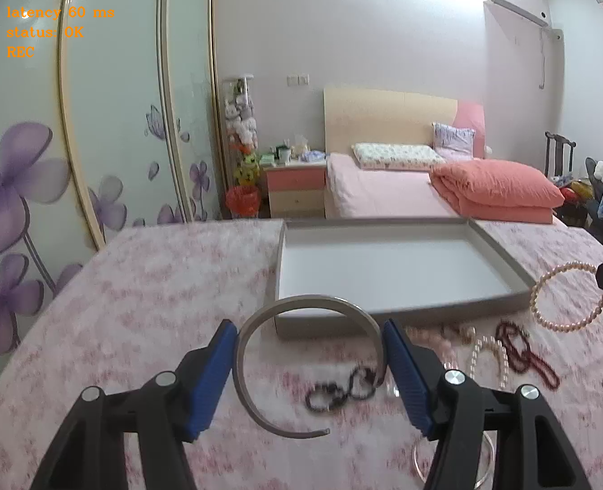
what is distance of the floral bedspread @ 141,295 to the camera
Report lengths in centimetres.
33.1
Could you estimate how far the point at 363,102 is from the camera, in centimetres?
197.7
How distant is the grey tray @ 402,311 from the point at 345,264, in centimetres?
13.8
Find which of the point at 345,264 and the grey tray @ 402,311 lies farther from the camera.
point at 345,264
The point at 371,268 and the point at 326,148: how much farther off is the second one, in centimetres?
180.5
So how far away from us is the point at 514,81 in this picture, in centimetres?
173.8
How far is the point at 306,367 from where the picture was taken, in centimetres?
23.5
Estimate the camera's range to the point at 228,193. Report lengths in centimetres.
204.3
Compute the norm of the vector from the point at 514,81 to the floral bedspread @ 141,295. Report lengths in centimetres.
318.2
